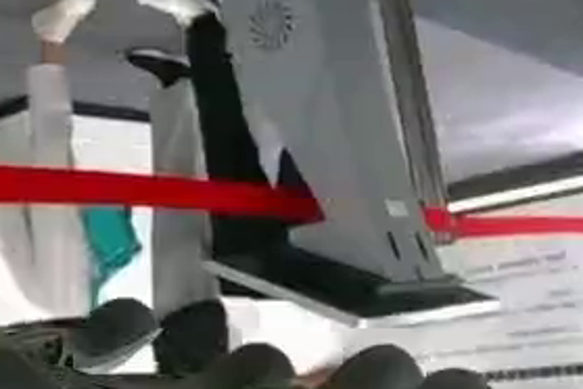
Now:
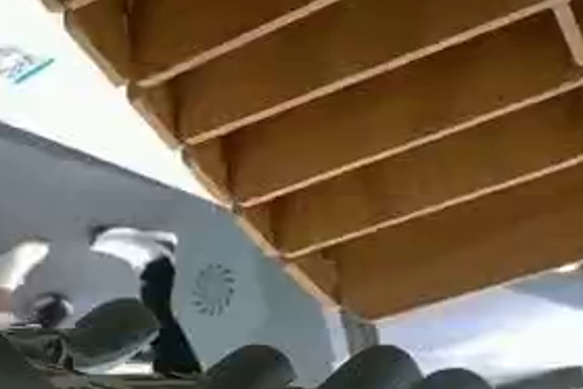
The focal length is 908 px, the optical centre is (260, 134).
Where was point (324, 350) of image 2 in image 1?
[379, 90]
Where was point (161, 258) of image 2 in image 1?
[207, 13]
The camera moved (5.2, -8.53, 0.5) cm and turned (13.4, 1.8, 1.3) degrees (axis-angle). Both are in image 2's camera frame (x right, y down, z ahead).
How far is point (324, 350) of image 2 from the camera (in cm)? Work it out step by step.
In image 1: (379, 90)
Lens distortion: small
Corrected for the turn = (379, 90) rotated by (-13.4, -1.8, -1.3) degrees = (353, 302)
Shift in y = 302 − 350 = -48 px
Pixels from centre = 302 − 134 = 168 px
Depth = (focal length × move down − pixels from centre × move ahead) / shift = (908 × (-8.53) − 168 × 0.5) / (-48) = (-7745.24 − 84) / (-48) = -7829.24 / (-48) = 163.1 cm
